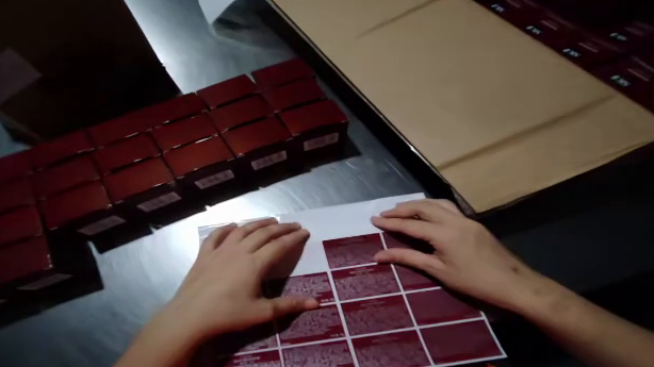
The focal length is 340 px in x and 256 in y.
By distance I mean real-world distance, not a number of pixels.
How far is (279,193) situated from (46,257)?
0.23 metres

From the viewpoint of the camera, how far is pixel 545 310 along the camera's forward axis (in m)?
0.25

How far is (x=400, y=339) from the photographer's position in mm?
286

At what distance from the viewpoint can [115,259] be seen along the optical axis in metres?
0.32

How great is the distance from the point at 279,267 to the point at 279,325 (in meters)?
0.07

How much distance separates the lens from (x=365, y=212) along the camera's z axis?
356 mm

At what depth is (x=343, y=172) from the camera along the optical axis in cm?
38.7

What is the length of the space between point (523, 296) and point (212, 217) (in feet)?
0.96

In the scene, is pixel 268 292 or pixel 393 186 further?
pixel 393 186

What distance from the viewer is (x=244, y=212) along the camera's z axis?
1.172 feet

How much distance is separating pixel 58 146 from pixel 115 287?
204 millimetres

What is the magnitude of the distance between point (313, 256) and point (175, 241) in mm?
148

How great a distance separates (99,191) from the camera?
0.973 ft

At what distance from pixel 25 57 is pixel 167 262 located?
296 millimetres

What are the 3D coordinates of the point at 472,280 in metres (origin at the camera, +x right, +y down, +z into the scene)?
(0.113, 0.102, 0.269)

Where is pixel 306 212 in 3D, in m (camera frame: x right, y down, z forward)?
(-0.023, 0.042, 0.357)

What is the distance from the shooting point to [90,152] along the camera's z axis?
32.4 centimetres

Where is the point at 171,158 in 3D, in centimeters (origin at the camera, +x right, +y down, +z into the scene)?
(-15.4, -3.2, 32.1)

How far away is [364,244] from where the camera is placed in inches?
13.18
